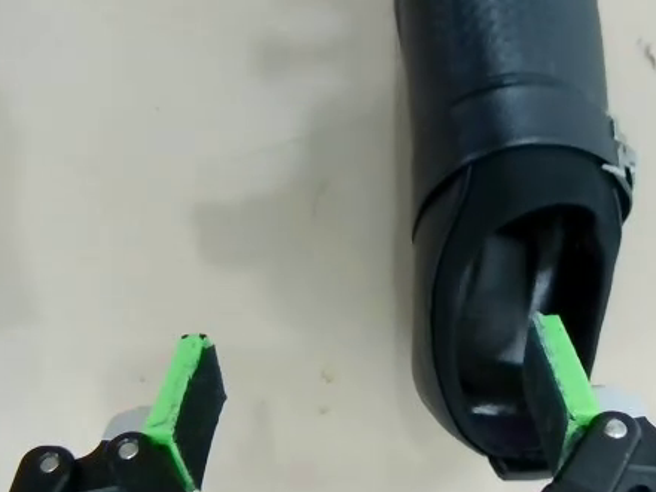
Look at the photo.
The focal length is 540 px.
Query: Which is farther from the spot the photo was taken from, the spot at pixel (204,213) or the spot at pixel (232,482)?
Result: Seen from the camera, of the spot at pixel (204,213) and the spot at pixel (232,482) the further one is the spot at pixel (232,482).
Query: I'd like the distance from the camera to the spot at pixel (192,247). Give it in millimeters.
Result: The picture puts the spot at pixel (192,247) at a depth of 245 mm.
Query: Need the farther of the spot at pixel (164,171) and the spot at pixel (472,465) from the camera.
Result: Measured from the camera, the farther of the spot at pixel (164,171) and the spot at pixel (472,465) is the spot at pixel (472,465).
